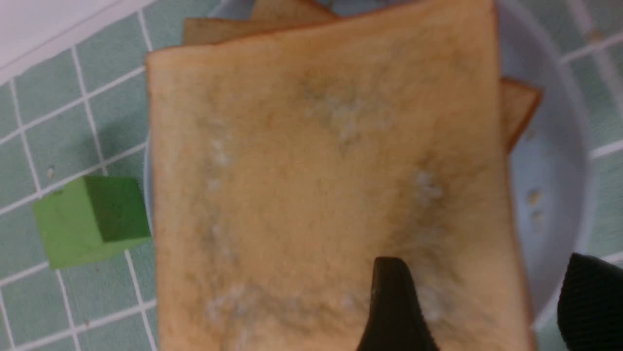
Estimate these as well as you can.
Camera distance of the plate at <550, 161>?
18.3 centimetres
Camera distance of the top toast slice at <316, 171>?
15.3 centimetres
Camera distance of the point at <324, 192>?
15.2 centimetres
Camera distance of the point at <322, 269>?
14.9 centimetres
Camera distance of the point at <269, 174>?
15.7 centimetres
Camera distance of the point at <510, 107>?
15.3 centimetres
